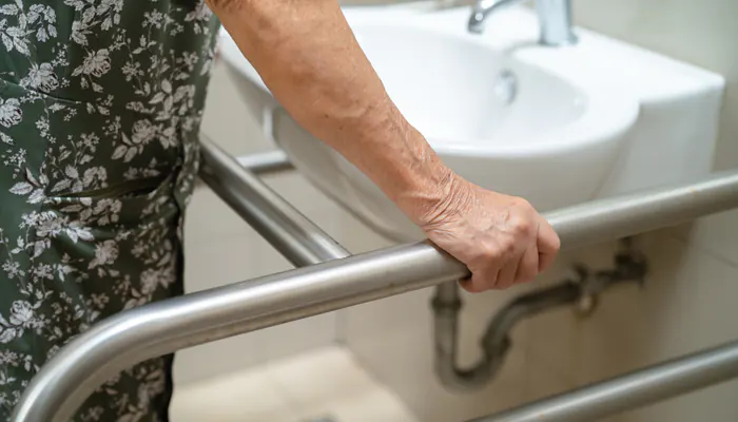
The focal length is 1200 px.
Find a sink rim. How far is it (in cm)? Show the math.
Position in the image: (559, 137)
Opposite edges: (224, 30), (628, 128)
Size in pixels = √((628 - 224)² + (128 - 30)²) = 416 px
Physical size ≈ 43.6 cm
Distance = focal length · physical size / size in pixels = 1200 · 43.6 / 416 = 125.8 cm
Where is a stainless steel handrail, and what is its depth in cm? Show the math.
Position in the image: (266, 208)
Opposite edges: (200, 142), (328, 260)
Size in pixels = √((328 - 200)² + (260 - 142)²) = 174 px
Physical size ≈ 17.5 cm
Distance = focal length · physical size / size in pixels = 1200 · 17.5 / 174 = 120.7 cm
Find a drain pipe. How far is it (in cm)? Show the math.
Position in the image: (515, 313)
Opposite edges: (434, 362), (643, 259)
Size in pixels = √((643 - 434)² + (362 - 259)²) = 233 px
Physical size ≈ 33.2 cm
Distance = focal length · physical size / size in pixels = 1200 · 33.2 / 233 = 171.0 cm
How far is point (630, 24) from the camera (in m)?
1.489
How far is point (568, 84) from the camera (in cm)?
138.3
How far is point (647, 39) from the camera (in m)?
1.467
